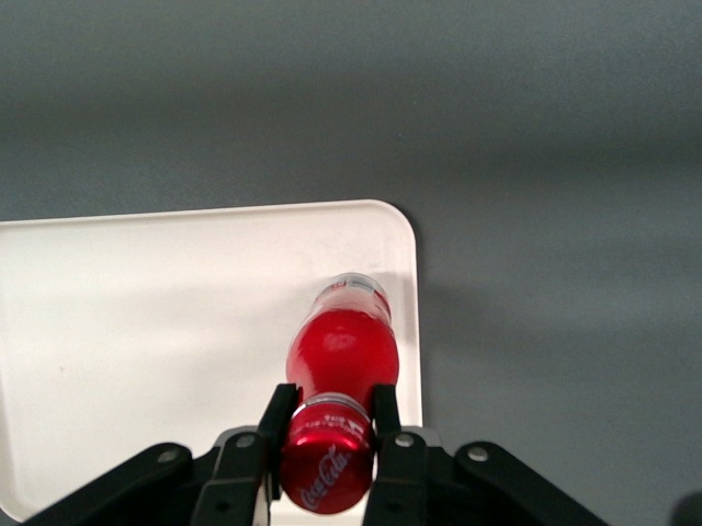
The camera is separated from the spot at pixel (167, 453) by 4 in.
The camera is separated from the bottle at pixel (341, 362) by 6 in.
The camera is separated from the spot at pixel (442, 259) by 12 in.
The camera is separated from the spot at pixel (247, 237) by 13 in.
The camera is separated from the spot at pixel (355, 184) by 12 in.
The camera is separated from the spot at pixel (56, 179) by 13 in.
